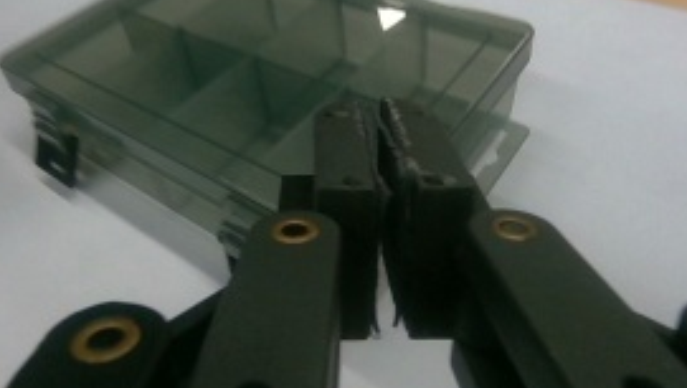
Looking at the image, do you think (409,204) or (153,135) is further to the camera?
(153,135)

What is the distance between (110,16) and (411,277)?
25.6 cm

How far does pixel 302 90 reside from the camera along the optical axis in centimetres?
22.8

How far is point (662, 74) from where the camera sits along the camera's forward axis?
27.1 cm

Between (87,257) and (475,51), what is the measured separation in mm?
180

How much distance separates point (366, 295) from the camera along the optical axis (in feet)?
0.27

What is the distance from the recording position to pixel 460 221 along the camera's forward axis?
0.08 m

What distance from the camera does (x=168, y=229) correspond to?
22.7 centimetres

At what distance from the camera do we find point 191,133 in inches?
7.67

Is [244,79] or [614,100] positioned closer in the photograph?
[244,79]

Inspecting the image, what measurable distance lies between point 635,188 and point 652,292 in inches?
1.94

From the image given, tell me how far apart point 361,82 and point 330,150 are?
134 mm

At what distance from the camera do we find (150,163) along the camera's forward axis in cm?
20.2

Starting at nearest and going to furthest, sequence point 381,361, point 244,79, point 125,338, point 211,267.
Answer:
point 125,338, point 381,361, point 211,267, point 244,79

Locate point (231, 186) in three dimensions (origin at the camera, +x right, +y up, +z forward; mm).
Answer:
(-36, 3, 178)

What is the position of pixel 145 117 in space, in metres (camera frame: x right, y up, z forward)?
(-0.074, 0.029, 0.204)

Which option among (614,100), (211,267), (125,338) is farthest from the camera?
(614,100)

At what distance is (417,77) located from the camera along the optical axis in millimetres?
234

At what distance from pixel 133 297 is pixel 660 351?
0.19 meters

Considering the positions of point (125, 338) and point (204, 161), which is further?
point (204, 161)

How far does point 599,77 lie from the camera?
10.80 inches

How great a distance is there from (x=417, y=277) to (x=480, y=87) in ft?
0.48

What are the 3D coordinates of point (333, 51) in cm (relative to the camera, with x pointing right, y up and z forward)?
(-0.5, 7.1, 27.0)
